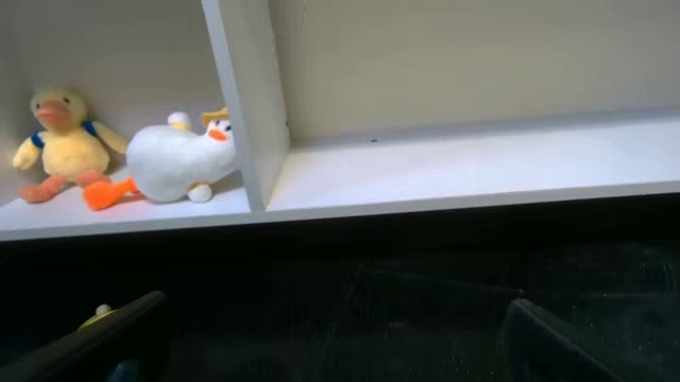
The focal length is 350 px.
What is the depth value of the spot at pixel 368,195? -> roughly 12.6 inches
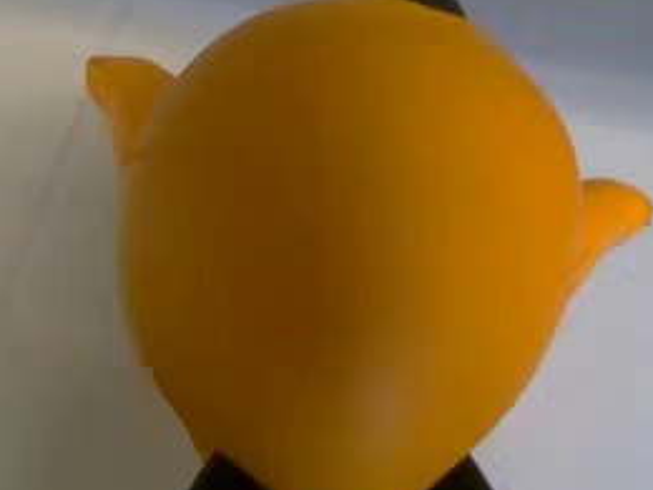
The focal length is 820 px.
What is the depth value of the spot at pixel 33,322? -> roughly 7.4 inches
